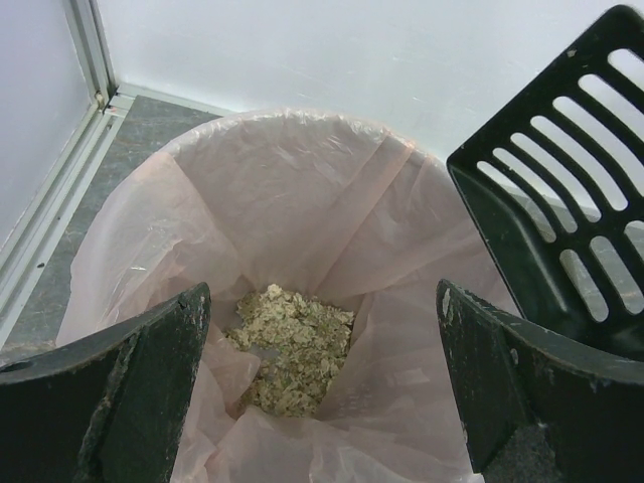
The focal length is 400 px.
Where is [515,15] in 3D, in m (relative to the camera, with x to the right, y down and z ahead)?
(0.234, -0.284, 0.488)

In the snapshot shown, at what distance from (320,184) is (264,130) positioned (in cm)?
7.4

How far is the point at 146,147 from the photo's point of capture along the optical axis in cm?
54.6

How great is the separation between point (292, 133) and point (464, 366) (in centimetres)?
20.4

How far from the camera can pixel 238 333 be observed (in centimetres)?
44.1

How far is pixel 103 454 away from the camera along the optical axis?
79mm

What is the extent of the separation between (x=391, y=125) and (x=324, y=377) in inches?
16.32

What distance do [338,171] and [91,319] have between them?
201 mm

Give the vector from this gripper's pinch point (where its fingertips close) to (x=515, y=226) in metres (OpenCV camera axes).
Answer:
(0.094, -0.027, 0.042)

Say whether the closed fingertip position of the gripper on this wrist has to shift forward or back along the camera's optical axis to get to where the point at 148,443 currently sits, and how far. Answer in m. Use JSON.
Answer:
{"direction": "back", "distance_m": 0.050}

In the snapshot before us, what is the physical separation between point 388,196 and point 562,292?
153 mm

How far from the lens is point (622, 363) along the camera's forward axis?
0.242ft

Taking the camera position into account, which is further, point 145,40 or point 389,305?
point 145,40

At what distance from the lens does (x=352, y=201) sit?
0.328m

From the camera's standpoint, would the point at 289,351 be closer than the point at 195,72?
Yes

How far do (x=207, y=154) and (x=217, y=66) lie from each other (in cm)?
39.9

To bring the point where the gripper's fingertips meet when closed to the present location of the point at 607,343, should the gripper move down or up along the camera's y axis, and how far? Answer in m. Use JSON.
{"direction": "down", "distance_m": 0.024}

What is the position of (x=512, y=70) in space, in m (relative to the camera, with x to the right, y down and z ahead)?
(0.258, -0.240, 0.547)

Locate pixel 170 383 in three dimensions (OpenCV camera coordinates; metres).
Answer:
(-0.045, 0.041, 0.112)

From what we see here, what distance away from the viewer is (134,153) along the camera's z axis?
1.757ft

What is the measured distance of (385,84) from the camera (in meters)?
0.581

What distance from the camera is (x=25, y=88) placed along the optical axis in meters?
0.455

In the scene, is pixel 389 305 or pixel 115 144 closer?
pixel 389 305

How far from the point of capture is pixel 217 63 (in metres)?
0.576

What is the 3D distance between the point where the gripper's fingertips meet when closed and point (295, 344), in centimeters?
31.4

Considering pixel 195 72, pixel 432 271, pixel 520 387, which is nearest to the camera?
pixel 520 387

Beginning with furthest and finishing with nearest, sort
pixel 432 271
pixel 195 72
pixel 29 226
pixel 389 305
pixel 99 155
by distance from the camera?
pixel 195 72 → pixel 99 155 → pixel 29 226 → pixel 389 305 → pixel 432 271
